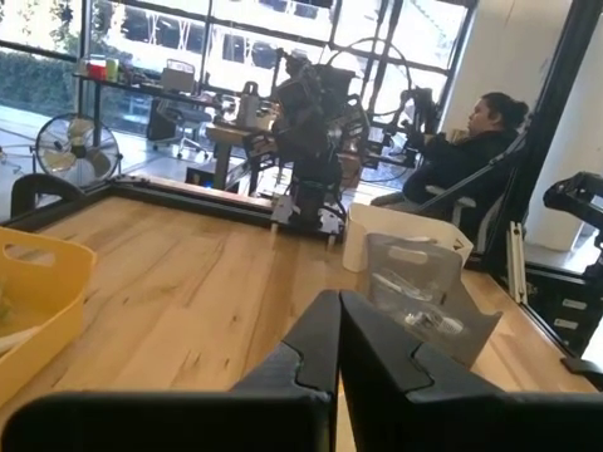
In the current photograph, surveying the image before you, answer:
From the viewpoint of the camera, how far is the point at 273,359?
2.63 inches

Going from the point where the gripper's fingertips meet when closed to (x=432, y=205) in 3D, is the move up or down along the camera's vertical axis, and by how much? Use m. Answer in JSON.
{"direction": "up", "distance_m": 0.058}

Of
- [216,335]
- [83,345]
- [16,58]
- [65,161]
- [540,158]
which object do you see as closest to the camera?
[83,345]

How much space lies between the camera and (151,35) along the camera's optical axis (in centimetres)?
423.7

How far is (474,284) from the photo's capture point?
0.698m

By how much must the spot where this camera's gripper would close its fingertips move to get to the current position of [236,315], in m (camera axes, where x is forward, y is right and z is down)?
(0.351, -0.085, 0.082)

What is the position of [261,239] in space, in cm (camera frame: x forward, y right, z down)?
(70.1, -6.8, 2.3)

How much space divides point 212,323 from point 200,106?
4.308 metres

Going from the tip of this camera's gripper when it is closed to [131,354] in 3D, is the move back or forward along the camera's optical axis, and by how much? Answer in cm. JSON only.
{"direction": "forward", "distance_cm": 25.6}

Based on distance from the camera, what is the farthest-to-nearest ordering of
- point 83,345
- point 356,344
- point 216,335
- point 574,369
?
point 574,369
point 216,335
point 83,345
point 356,344

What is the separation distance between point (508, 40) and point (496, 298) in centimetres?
463.4

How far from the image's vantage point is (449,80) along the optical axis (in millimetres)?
4555

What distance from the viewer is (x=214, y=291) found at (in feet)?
1.639

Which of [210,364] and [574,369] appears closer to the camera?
[210,364]

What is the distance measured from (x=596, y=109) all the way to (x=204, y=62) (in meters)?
4.086

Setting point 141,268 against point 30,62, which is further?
point 30,62

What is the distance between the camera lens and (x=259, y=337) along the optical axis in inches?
16.88

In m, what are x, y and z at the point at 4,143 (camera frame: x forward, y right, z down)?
(3.713, -2.708, -0.749)

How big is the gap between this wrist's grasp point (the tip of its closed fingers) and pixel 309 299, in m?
0.428

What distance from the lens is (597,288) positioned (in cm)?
76.2

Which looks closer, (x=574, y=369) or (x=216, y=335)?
(x=216, y=335)

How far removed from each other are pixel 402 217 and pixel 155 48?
4.348 metres

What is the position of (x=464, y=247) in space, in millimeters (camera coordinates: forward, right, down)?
(635, 256, 35)

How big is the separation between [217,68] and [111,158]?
1687mm

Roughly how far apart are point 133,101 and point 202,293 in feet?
14.839

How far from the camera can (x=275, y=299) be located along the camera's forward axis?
51.2 centimetres

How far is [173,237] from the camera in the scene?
0.632 metres
